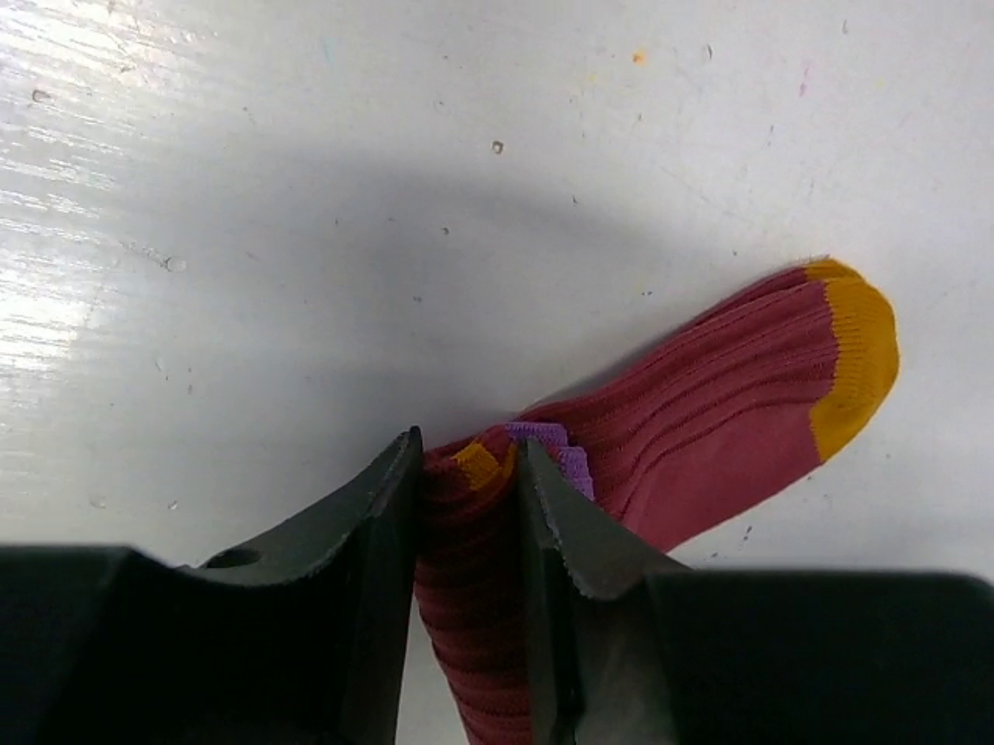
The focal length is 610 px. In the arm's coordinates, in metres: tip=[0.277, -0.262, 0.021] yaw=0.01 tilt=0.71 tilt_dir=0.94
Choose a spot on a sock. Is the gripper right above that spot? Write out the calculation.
Sock: pixel (754, 395)
Spot straight below the gripper: (470, 448)
Error right in the picture ≈ 0.092 m
Error up in the picture ≈ 0.001 m
Picture right, in the arm's axes = (cos(yaw), sin(yaw)) = (cos(0.01), sin(0.01)) = (1.000, 0.010)
Picture up, in the arm's axes = (-sin(yaw), cos(yaw)) = (-0.010, 1.000)
Move = error right · picture right + error up · picture up = 0.092 · (1.000, 0.010) + 0.001 · (-0.010, 1.000) = (0.092, 0.002) m
New position = tip + move = (0.277, -0.262) + (0.092, 0.002) = (0.369, -0.260) m
Distance to move = √(0.092² + 0.002²) = 0.092 m
Lined up (within 0.02 m)? 0.092 ≥ 0.02, so no
